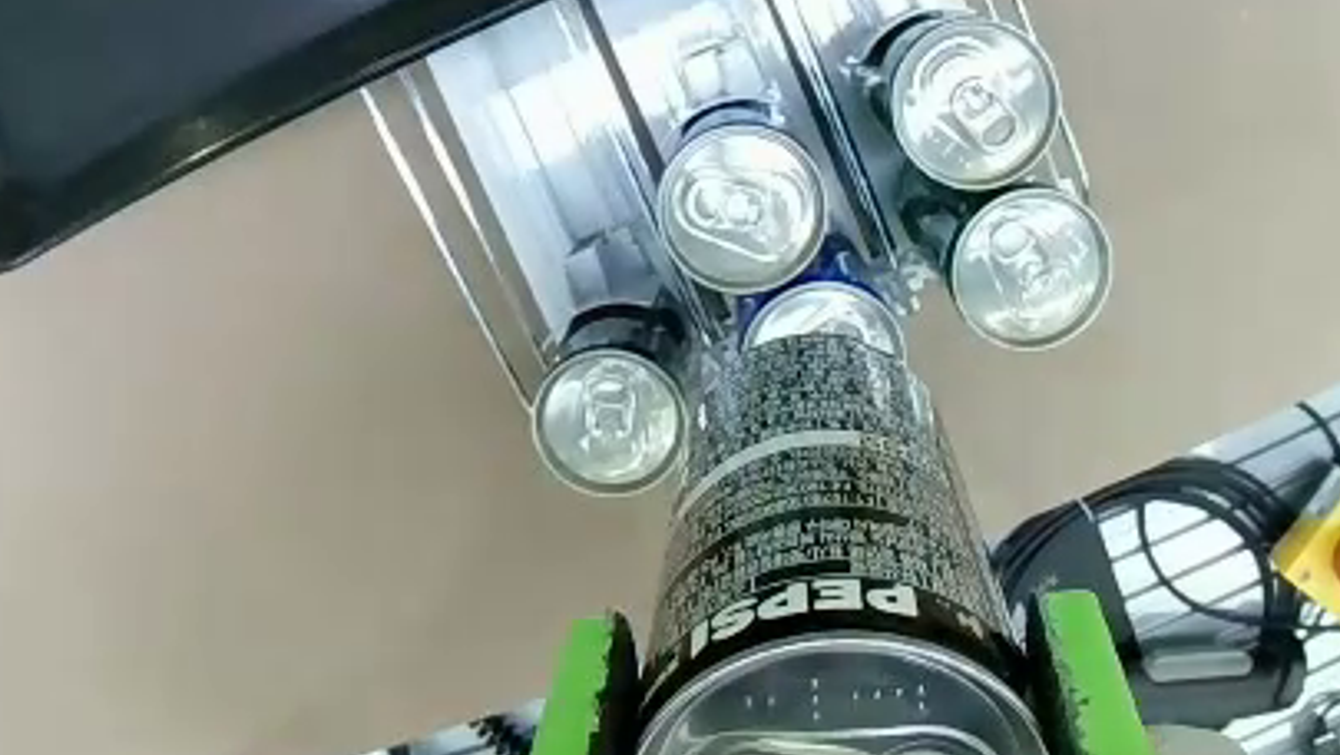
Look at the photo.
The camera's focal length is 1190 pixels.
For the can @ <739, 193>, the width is 0.052 meters.
